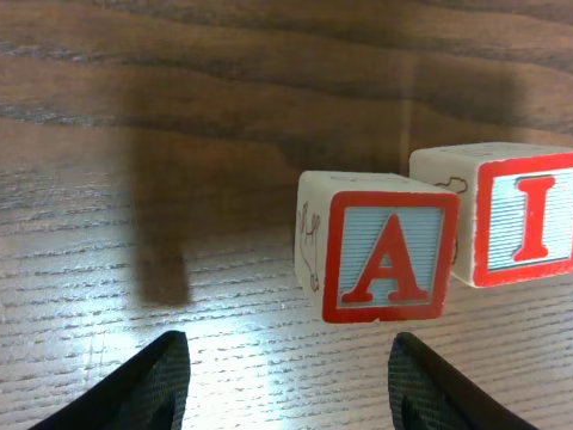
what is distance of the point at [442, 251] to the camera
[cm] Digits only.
8.5
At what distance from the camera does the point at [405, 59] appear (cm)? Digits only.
10.4
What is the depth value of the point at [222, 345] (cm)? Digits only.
11.4
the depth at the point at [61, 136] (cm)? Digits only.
9.3
